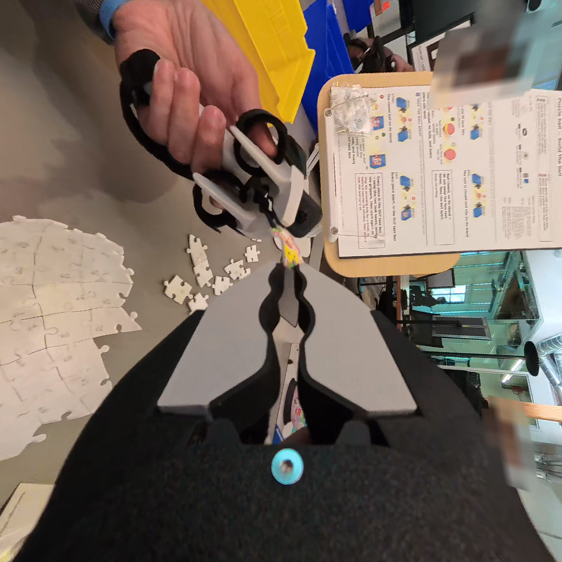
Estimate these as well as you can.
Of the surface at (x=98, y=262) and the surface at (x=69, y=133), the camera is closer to the surface at (x=98, y=262).
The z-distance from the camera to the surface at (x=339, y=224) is 43.3 centimetres.
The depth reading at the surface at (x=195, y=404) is 6.3 centimetres.
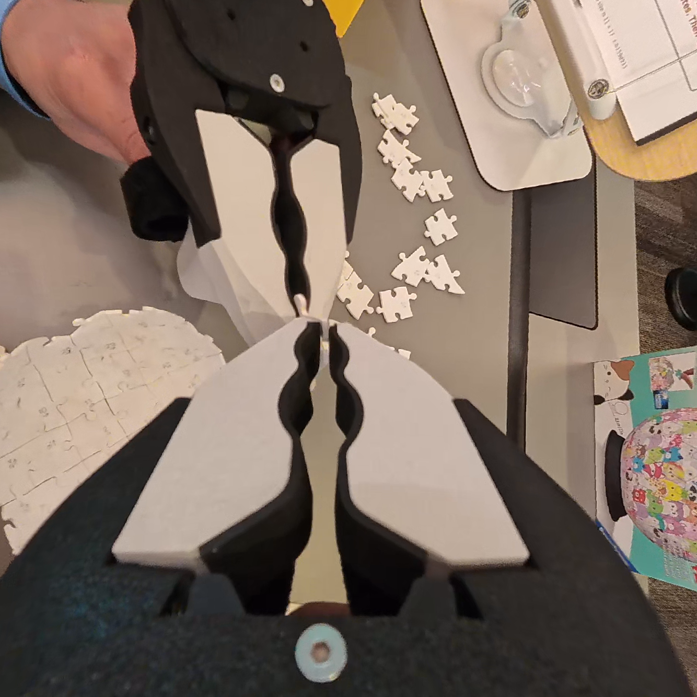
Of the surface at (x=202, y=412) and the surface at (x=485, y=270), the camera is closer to the surface at (x=202, y=412).
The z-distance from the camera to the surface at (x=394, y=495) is 7.2 centimetres.
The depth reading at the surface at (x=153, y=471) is 7.3 centimetres.
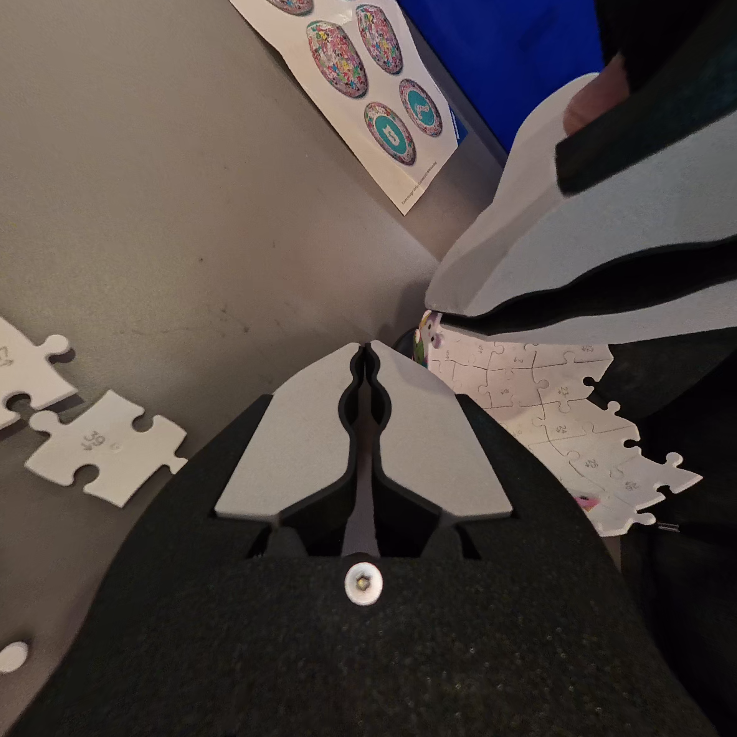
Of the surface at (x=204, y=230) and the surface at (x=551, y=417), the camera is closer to the surface at (x=204, y=230).
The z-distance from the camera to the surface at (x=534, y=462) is 7.3 centimetres.
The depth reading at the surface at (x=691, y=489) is 30.5 centimetres.
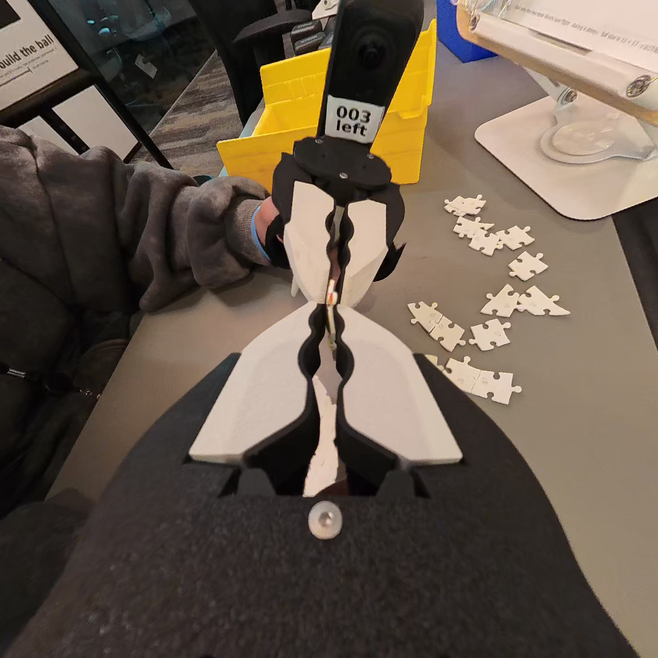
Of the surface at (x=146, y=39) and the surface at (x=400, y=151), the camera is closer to the surface at (x=400, y=151).
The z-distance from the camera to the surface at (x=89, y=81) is 49.5 centimetres.
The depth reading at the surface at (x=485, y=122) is 41.6 centimetres.
